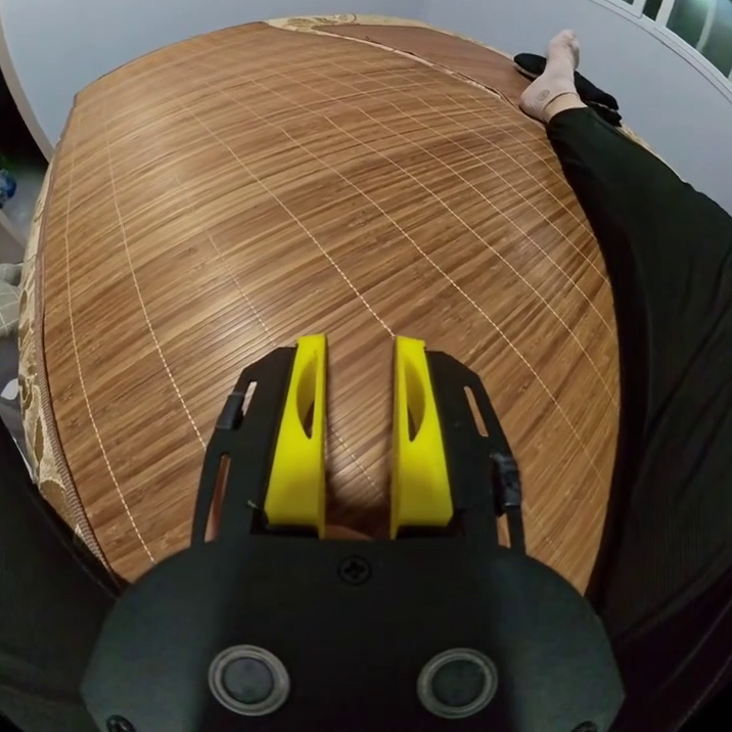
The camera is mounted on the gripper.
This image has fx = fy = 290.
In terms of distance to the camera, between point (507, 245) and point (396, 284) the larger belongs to point (507, 245).
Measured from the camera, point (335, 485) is 23.4 cm away.
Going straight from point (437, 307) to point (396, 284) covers 5.1 cm.
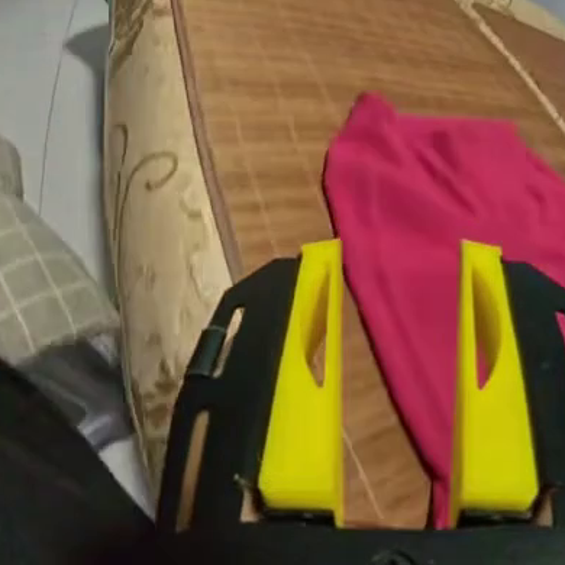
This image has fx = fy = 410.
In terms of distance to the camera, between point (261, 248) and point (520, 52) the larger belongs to point (520, 52).
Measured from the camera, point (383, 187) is 70.5 cm away.
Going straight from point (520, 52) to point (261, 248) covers 154.9 cm.
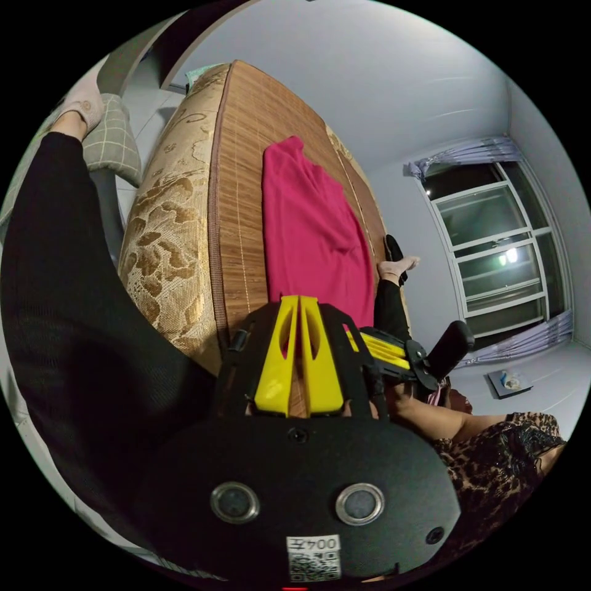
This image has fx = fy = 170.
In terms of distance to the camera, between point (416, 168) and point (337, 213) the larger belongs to point (416, 168).
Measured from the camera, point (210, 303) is 27.7 cm away.
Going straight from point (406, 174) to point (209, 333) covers 460.5 cm.
